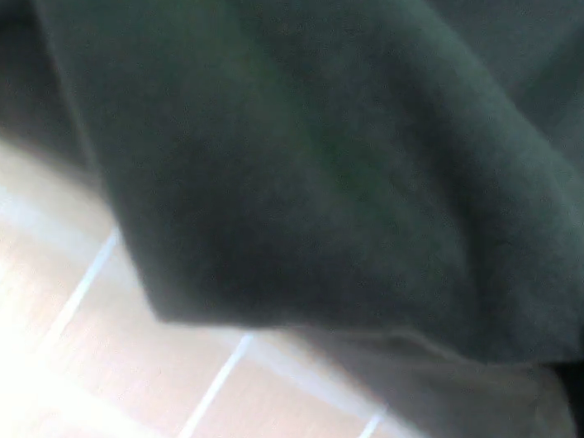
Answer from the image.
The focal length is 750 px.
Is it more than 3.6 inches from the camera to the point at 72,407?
yes
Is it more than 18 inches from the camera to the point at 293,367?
no
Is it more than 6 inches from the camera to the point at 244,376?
yes
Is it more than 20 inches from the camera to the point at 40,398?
no
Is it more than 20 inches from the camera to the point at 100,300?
no
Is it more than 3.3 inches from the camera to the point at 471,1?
yes
